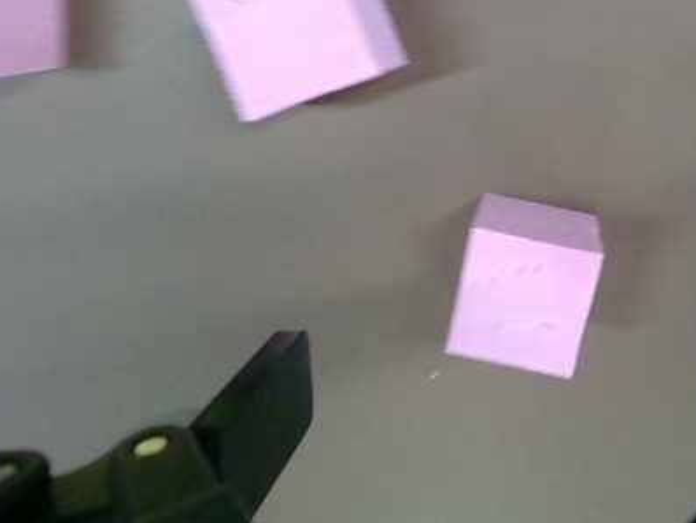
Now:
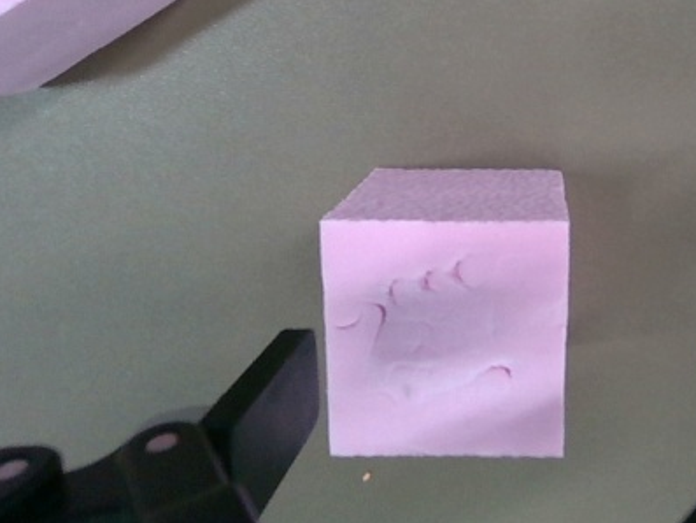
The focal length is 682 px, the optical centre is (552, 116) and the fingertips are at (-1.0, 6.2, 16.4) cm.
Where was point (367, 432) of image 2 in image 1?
[469, 343]
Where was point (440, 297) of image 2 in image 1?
[526, 280]
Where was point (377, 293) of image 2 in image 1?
[494, 271]
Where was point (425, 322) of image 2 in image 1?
[515, 291]
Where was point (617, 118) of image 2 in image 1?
[634, 191]
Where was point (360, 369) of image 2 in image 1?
[475, 309]
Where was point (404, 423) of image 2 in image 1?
[490, 343]
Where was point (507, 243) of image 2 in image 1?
[567, 260]
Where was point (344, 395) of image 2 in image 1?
[463, 321]
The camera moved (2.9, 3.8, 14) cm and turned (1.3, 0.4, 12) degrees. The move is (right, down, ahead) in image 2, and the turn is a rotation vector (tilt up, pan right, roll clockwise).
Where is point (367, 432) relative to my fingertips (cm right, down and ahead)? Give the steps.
Match in image 1: (469, 343)
Lens distortion: small
Without the rotation = (469, 343) rotated by (-1.3, -0.4, -12) degrees = (515, 373)
Shift in x = 515 − 367 = 148 px
Pixels from centre = 515 − 552 = -37 px
Depth = (focal length × move right − pixels from centre × move ahead) ÷ shift = (682 × 2.9 − (-37) × 14) ÷ 148 = (1977.8 − (-518)) ÷ 148 = 2495.8 ÷ 148 = 16.9 cm
Right of the camera = (x − centre x) × depth ÷ focal length = (367 − 552) × 16.9 ÷ 682 = -4.6 cm
Down from the camera = (y − centre y) × depth ÷ focal length = (432 − 116) × 16.9 ÷ 682 = 7.8 cm
From the fingertips = (right, down, depth) − fingertips = (-4.6, 7.8, 16.9) − (-1.0, 6.2, 16.4) = (-3.6, 1.6, 0.5) cm
Between the fingers? maybe
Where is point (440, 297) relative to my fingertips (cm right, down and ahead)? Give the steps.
Match in image 1: (526, 280)
Lens distortion: small
Without the rotation = (526, 280) rotated by (-1.3, -0.4, -12) degrees = (558, 299)
Shift in x = 558 − 440 = 118 px
Pixels from centre = 558 − 552 = 6 px
Depth = (focal length × move right − pixels from centre × move ahead) ÷ shift = (682 × 2.9 − 6 × 14) ÷ 118 = (1977.8 − 84) ÷ 118 = 1893.8 ÷ 118 = 16.0 cm
Right of the camera = (x − centre x) × depth ÷ focal length = (440 − 552) × 16.0 ÷ 682 = -2.6 cm
Down from the camera = (y − centre y) × depth ÷ focal length = (297 − 116) × 16.0 ÷ 682 = 4.2 cm
From the fingertips = (right, down, depth) − fingertips = (-2.6, 4.2, 16.0) − (-1.0, 6.2, 16.4) = (-1.6, -2.0, -0.4) cm
Between the fingers? no
